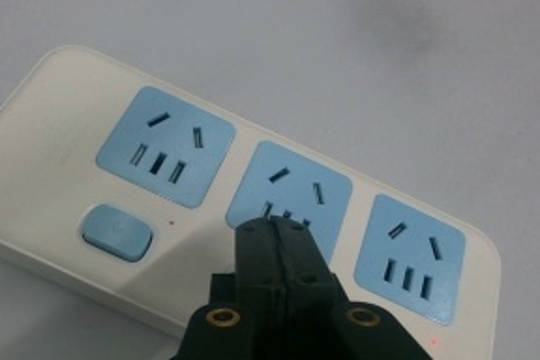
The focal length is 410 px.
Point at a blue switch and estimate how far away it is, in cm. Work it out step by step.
Position in the image: (117, 231)
Edges: (86, 217), (148, 248)
Size in the image = √((148 - 86)² + (248 - 217)²) = 69 px
True size ≈ 1.9 cm
Distance = focal length × true size / size in the image = 410 × 1.9 / 69 = 11.3 cm
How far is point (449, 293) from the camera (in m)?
0.126
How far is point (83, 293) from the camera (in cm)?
12.3
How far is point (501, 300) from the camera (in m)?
0.163
